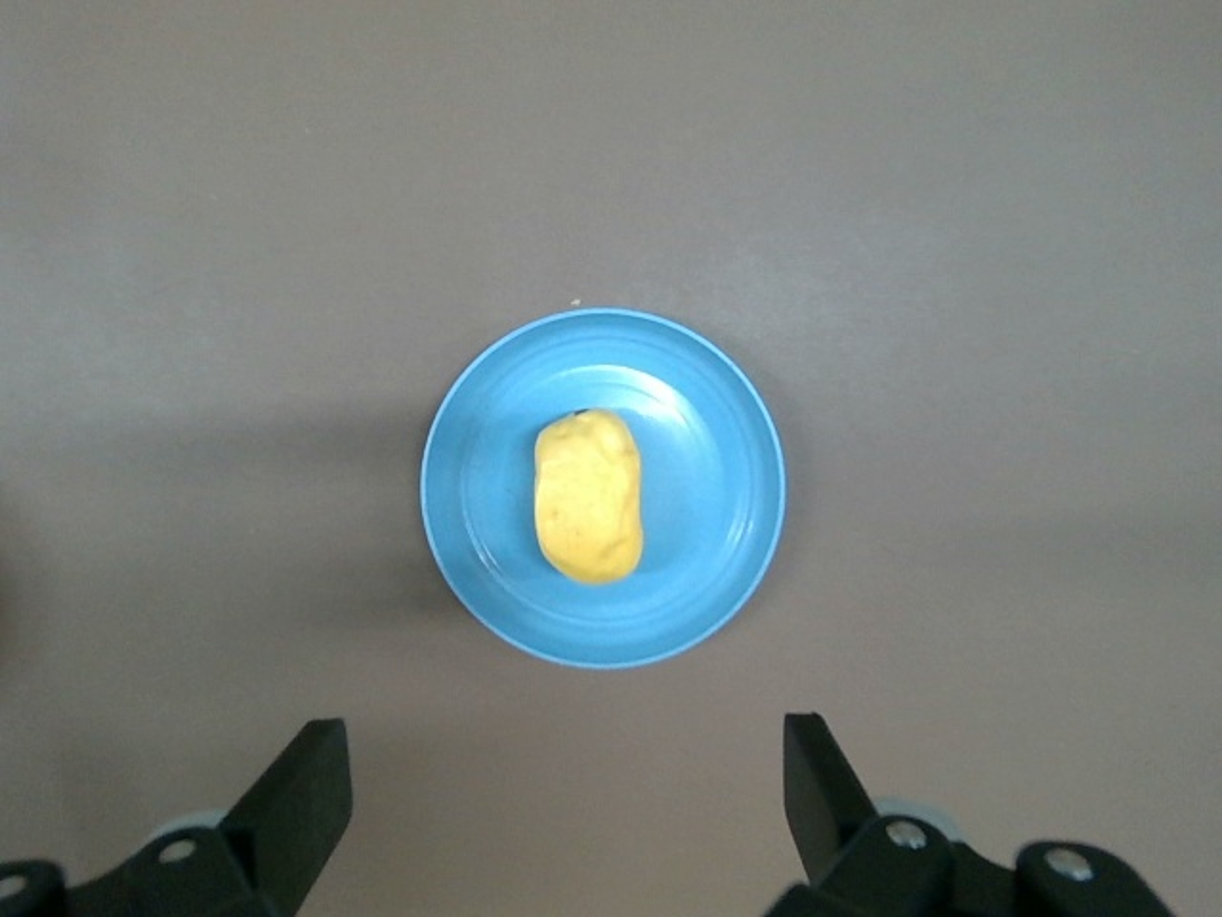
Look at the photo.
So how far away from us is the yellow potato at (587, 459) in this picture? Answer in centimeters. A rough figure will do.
36 cm or so.
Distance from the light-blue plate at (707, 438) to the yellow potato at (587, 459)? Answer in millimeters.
Roughly 78 mm in a straight line.
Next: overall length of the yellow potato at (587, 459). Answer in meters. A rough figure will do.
About 0.09 m, I think.
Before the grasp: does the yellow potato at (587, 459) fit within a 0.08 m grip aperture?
Yes
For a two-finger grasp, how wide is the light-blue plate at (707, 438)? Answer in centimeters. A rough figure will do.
That'd be about 19 cm.
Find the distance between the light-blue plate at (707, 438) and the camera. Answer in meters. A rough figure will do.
I'd say 0.41 m.
